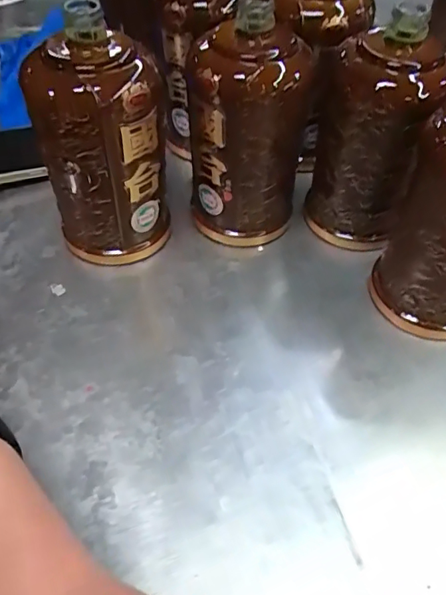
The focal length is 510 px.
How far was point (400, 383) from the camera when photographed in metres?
0.360

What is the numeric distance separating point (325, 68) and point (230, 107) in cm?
11.1

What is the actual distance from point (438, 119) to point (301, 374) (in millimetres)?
190

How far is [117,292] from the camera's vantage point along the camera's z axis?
40.8 centimetres

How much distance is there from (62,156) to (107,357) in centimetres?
14.3

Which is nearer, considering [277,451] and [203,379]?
[277,451]

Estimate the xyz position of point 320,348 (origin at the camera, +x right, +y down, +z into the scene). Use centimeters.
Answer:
(7.3, 3.8, 37.9)

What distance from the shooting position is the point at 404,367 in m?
0.368

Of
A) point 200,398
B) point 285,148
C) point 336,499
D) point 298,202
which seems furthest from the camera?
point 298,202

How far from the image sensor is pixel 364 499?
0.307 m

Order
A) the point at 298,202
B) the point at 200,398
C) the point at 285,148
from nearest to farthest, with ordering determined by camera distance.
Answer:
the point at 200,398, the point at 285,148, the point at 298,202

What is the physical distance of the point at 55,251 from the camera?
42.7cm

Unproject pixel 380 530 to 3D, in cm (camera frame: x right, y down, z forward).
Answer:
(9.3, 13.7, 29.7)

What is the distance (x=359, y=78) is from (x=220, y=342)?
8.30 inches

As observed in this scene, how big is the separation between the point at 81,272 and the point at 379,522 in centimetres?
28.6

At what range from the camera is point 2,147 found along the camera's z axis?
48.5 centimetres

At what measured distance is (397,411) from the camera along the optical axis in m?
0.346

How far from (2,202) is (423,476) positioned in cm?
42.1

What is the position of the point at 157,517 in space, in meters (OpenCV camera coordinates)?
(-0.039, 0.129, 0.300)

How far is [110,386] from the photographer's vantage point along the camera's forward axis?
35.1cm

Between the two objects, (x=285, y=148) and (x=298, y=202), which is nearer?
(x=285, y=148)

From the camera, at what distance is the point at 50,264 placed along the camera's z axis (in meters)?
0.418

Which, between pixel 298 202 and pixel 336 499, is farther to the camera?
pixel 298 202
